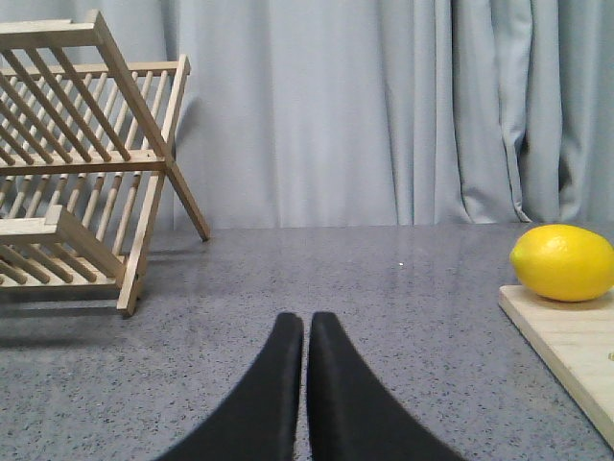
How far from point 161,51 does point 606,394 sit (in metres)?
0.71

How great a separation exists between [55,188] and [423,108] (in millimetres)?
524

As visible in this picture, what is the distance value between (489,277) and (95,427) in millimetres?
410

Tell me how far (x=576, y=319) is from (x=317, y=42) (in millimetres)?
544

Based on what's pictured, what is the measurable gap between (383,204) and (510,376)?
1.504 ft

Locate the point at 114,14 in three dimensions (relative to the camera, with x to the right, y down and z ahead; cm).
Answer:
(-29.3, -29.8, 72.6)

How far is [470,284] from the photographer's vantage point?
0.51 metres

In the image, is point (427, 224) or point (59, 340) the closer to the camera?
point (59, 340)

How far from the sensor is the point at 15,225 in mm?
356

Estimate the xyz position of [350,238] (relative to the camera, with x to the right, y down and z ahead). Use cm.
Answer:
(6.4, 4.1, 70.6)

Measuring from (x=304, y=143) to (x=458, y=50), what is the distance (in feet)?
0.89

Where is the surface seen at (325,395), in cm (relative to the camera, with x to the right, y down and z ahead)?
(0.3, 3.2, 8.2)

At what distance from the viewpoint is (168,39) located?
2.459 ft

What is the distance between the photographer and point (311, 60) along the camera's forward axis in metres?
0.76

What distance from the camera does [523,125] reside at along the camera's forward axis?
71.0 cm

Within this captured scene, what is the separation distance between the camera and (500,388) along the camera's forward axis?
320 mm

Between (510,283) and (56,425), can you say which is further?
(510,283)

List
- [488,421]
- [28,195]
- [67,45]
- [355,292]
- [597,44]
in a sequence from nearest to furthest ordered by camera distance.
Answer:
[488,421]
[67,45]
[355,292]
[28,195]
[597,44]

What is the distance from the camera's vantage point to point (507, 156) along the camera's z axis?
2.364ft

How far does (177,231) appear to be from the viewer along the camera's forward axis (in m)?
0.79

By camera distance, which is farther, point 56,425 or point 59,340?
point 59,340

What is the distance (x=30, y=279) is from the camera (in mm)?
457

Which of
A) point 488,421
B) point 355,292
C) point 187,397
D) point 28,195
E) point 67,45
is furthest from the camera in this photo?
point 28,195
